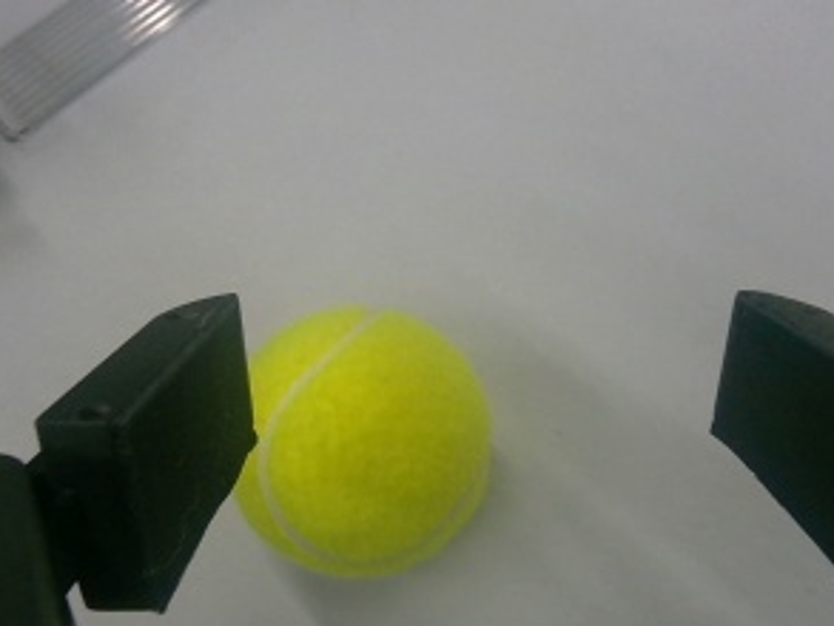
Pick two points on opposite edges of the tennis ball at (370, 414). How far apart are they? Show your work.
Physical span ≈ 6.0 cm
Opposite edges: (352, 575), (382, 312)
Span in pixels = √((382 − 352)² + (575 − 312)²) = 265 px
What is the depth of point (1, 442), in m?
0.226
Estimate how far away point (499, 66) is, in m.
0.268
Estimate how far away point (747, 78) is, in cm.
23.2
